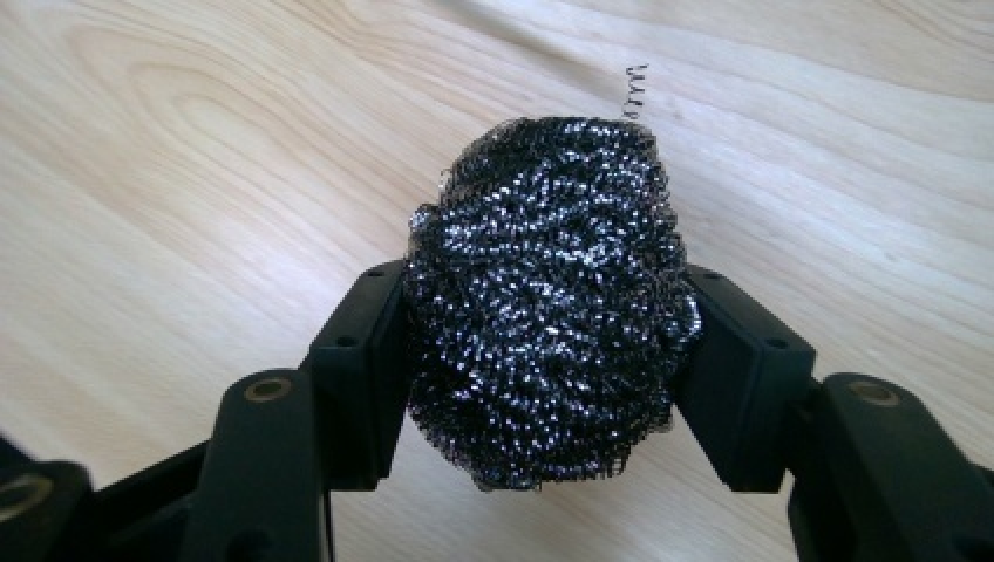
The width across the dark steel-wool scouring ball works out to 4.3 centimetres.
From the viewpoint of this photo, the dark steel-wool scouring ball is 6.9 centimetres away.
